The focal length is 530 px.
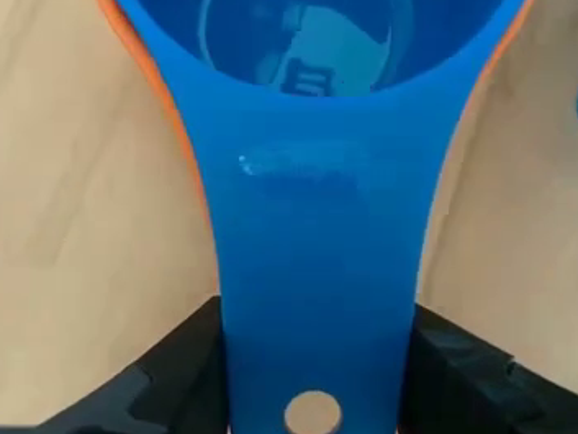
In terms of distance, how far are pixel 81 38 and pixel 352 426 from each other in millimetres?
130

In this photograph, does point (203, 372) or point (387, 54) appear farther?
point (387, 54)

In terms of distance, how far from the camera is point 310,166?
0.265 feet

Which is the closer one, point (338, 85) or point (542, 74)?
point (338, 85)

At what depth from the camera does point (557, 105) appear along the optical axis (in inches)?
6.18

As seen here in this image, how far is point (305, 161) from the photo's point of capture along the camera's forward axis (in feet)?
0.264

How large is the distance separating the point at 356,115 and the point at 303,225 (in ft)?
0.060

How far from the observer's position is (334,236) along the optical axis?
0.084m

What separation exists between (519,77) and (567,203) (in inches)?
1.53

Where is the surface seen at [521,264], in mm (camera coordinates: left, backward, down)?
(-64, -149, 13)

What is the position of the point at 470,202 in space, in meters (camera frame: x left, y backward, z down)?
(-0.051, -0.151, -0.004)

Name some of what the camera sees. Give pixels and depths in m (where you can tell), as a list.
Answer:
- dark blue cup (305, 25): 0.121 m
- orange cup (110, 0)

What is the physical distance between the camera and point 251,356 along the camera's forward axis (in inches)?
3.54

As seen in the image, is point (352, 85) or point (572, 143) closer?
point (352, 85)

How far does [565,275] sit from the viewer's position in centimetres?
14.9

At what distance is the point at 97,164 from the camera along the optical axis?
14.8cm

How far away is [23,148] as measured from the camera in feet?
0.484

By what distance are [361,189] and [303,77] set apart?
0.049m
